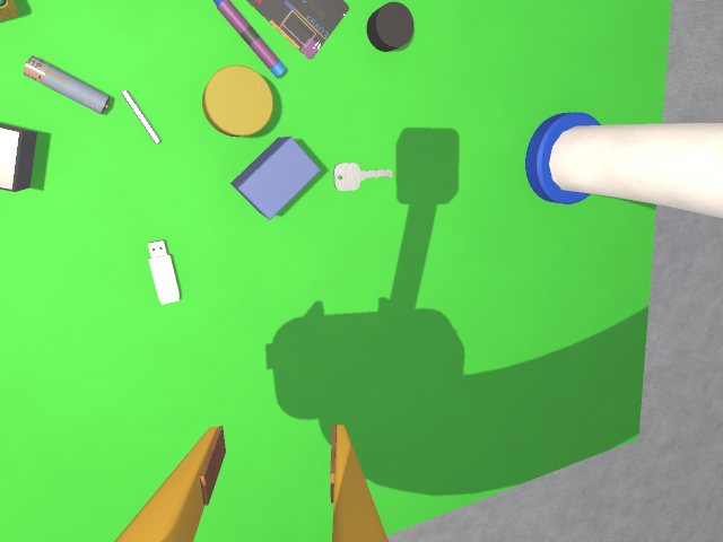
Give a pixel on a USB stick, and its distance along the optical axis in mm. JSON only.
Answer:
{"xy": [163, 272], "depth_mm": 384}

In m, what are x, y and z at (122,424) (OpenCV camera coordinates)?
(-0.199, 0.128, 0.407)

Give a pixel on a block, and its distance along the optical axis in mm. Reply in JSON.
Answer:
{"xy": [276, 176], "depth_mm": 355}

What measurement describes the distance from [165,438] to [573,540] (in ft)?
5.530

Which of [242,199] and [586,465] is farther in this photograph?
[586,465]

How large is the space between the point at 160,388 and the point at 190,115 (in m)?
0.225

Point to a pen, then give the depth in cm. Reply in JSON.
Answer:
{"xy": [250, 36], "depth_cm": 36.4}

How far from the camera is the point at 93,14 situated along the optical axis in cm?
33.6

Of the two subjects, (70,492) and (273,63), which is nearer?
(273,63)

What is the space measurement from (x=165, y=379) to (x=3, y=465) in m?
0.133

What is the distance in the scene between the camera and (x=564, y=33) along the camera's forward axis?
47.0 cm

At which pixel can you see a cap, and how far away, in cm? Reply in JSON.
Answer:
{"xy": [390, 26], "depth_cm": 38.8}

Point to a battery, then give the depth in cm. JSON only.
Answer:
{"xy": [66, 85], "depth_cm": 32.8}

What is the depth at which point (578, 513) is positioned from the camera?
1.619m

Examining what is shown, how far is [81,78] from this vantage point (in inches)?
13.47

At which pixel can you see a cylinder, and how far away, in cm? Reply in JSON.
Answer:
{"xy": [237, 101], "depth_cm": 34.8}

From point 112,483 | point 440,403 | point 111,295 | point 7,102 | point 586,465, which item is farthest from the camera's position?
point 586,465

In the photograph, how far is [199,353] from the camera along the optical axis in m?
0.417

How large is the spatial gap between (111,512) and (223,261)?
23.9 cm

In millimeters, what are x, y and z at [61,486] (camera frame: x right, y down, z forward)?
(-247, 177, 401)

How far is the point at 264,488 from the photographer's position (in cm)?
46.9

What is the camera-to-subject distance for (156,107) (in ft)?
1.189

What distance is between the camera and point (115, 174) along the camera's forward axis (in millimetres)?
363
